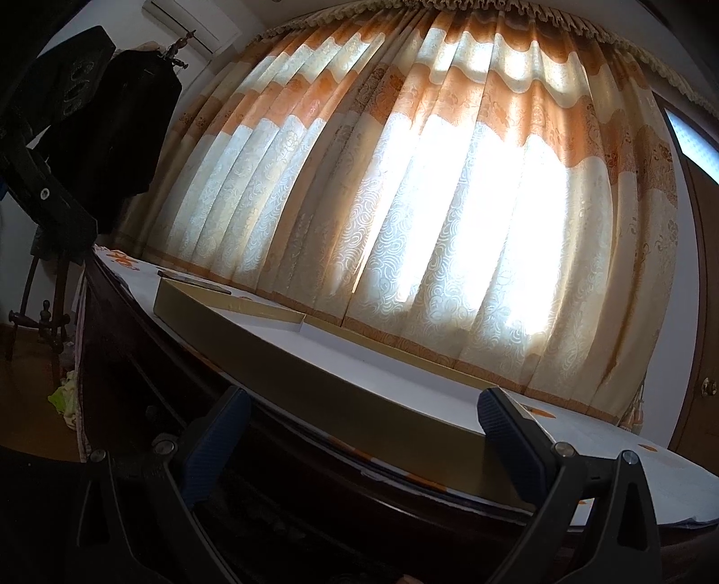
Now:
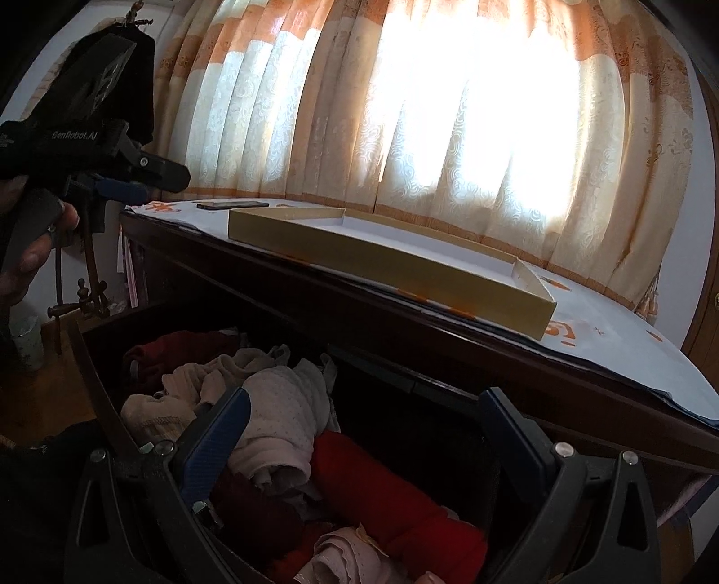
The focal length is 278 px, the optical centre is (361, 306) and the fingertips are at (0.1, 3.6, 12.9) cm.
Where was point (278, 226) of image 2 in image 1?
[203, 315]
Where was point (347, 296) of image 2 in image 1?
[256, 430]
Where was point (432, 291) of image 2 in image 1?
[384, 444]
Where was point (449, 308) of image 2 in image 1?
[405, 474]
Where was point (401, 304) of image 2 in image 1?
[334, 458]
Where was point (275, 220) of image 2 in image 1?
[202, 307]
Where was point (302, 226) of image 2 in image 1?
[229, 322]
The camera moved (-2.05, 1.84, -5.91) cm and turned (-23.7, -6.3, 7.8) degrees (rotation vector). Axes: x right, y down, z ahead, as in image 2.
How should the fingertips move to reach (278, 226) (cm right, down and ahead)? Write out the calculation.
Same point in image 1: (203, 315)
Lens distortion: too large to triangulate
Depth by eye ≈ 21.9 cm
Right of the camera ≈ -7.0 cm
Down from the camera ≈ -6.7 cm
From the fingertips = (right, down, depth) - fingertips = (-7.0, -6.7, 21.9) - (0.1, 3.6, 12.9) = (-7.1, -10.3, 9.0) cm
Would closing now pinch that exact spot? no
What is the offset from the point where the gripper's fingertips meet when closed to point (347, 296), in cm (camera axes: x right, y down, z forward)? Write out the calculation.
Same point in image 1: (256, 430)
Lens distortion: too large to triangulate
Depth by eye ≈ 19.0 cm
Right of the camera = (x - centre x) · depth / focal length = (347 - 361) · 19.0 / 278 = -1.0 cm
Down from the camera = (y - centre y) · depth / focal length = (296 - 306) · 19.0 / 278 = -0.7 cm
From the fingertips = (right, down, depth) - fingertips = (-1.0, -0.7, 19.0) - (0.1, 3.6, 12.9) = (-1.1, -4.3, 6.1) cm
Would closing now pinch that exact spot? no
